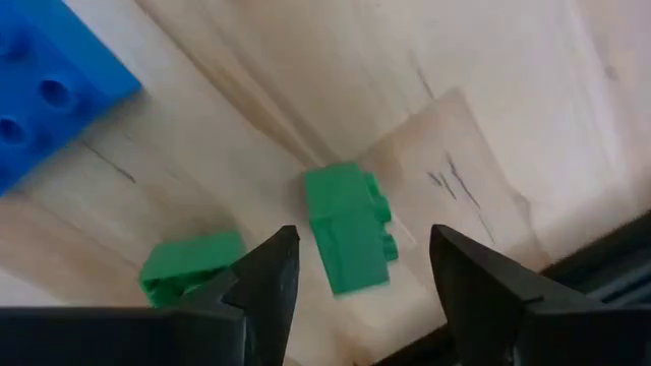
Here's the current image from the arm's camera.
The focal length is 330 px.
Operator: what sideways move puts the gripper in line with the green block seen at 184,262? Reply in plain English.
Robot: Measured sideways from the fingers, the position of the green block seen at 184,262 is 6.0 cm left.
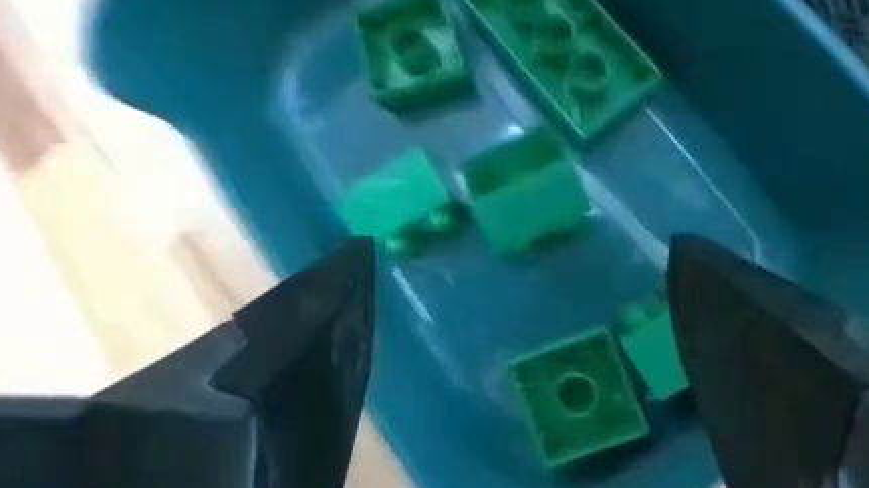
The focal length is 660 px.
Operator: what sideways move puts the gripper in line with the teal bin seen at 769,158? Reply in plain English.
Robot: Measured sideways from the fingers, the position of the teal bin seen at 769,158 is 8.2 cm right.
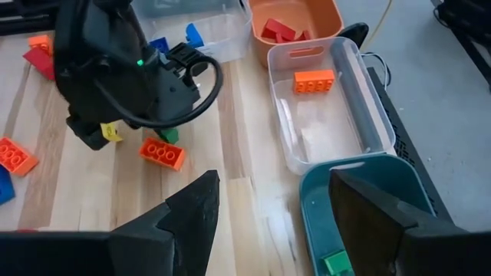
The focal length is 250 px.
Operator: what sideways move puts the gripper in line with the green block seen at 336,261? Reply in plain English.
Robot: Measured sideways from the fingers, the position of the green block seen at 336,261 is 9.7 cm right.
